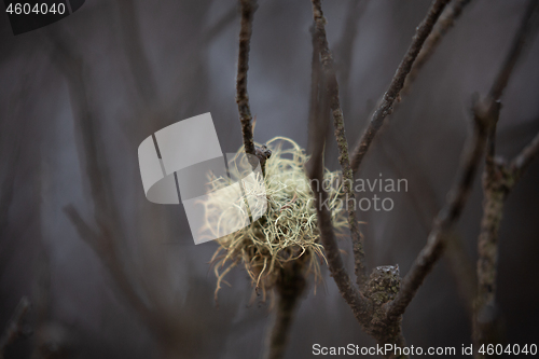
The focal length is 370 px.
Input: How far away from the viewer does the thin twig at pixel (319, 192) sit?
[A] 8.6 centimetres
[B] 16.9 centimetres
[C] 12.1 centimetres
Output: [C] 12.1 centimetres
